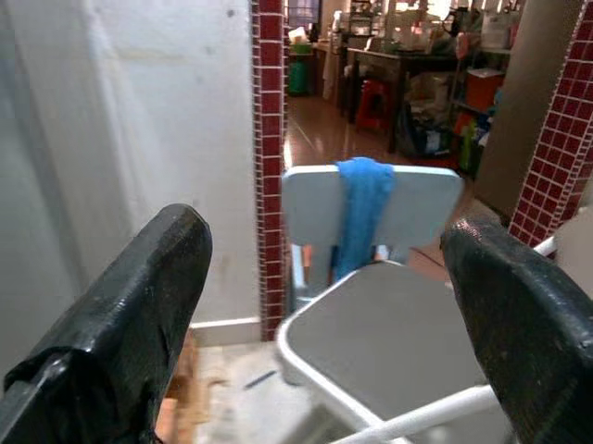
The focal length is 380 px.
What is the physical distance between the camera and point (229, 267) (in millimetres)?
1053

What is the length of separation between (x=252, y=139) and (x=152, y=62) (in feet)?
0.905

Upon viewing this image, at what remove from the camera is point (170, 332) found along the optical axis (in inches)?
2.88

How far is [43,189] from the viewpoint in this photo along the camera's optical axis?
46.8 cm

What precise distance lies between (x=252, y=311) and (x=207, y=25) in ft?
2.578

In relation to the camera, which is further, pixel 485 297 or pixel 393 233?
pixel 393 233

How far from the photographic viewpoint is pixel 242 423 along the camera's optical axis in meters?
0.941

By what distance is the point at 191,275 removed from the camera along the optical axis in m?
0.085

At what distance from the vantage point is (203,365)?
1.104 m

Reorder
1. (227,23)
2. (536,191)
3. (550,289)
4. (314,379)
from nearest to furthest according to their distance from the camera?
(550,289) < (314,379) < (227,23) < (536,191)

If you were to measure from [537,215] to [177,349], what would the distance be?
58.54 inches

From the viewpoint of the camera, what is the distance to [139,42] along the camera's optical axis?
79.4 cm

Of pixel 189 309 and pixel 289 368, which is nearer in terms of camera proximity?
pixel 189 309

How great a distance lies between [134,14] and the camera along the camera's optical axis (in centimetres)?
77.2

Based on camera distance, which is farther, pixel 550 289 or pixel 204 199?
pixel 204 199

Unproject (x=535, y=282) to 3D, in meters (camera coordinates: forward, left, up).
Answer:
(0.067, -0.044, -0.012)

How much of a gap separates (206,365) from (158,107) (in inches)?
29.35

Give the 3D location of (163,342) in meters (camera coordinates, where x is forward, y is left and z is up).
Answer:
(0.070, 0.025, -0.024)

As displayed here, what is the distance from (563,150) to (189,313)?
1414 millimetres

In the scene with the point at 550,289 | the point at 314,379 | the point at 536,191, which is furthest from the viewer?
the point at 536,191

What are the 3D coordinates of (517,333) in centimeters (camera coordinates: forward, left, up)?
(7.0, -4.3, -2.2)

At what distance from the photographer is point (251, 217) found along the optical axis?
0.996m

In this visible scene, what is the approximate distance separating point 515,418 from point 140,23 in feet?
3.013
